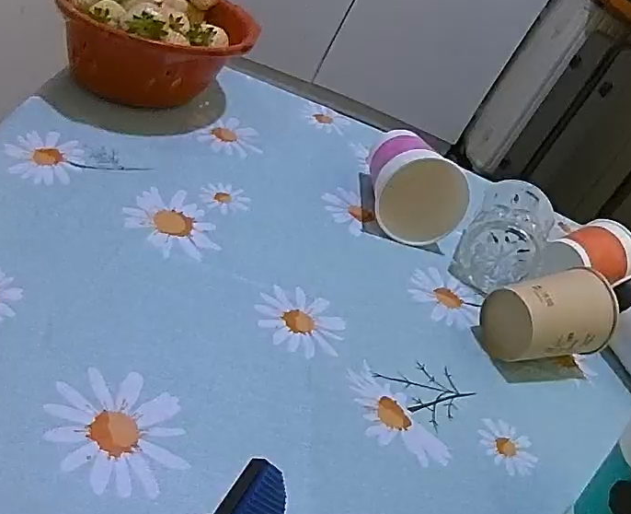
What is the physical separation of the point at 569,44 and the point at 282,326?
1.414 metres

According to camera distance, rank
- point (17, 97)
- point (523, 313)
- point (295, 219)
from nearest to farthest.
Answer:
1. point (523, 313)
2. point (295, 219)
3. point (17, 97)

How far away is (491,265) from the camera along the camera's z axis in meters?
0.425

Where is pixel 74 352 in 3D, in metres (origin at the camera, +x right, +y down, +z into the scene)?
(-0.120, 0.042, 0.257)

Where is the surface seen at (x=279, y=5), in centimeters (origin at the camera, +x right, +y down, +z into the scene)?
(-14.4, -73.9, 158.3)

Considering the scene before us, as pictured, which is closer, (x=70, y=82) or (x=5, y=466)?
(x=5, y=466)

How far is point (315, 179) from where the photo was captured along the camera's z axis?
47.4 cm

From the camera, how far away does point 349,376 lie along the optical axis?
31.5 centimetres

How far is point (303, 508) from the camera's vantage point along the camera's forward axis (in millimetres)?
238

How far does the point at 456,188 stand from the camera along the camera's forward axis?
16.91 inches

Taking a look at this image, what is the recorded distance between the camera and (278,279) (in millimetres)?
357

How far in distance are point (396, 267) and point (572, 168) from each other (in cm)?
104.7

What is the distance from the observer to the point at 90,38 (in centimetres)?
38.8

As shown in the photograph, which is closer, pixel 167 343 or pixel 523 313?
pixel 167 343

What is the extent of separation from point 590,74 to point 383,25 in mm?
635

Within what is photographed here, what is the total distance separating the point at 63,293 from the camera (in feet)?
0.922

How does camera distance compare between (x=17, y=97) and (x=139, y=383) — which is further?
(x=17, y=97)

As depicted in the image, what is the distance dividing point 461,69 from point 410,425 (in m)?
1.563

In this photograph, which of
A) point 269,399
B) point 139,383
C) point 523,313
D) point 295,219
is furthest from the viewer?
point 295,219

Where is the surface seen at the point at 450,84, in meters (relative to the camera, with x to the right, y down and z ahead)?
(0.398, -0.547, 1.694)

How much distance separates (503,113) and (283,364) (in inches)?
59.67

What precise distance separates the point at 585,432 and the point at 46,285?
1.166 ft

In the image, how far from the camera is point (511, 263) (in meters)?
0.418
